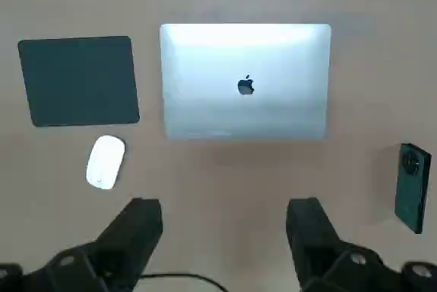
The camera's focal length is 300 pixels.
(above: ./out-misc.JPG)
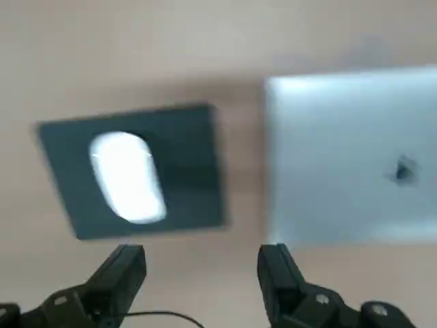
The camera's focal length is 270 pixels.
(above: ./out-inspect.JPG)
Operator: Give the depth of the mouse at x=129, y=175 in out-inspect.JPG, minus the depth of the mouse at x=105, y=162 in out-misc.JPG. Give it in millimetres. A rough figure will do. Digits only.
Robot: -269
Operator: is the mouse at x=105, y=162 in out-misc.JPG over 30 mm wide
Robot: Yes.
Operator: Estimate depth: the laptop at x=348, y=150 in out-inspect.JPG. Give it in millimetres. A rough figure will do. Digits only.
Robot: 297
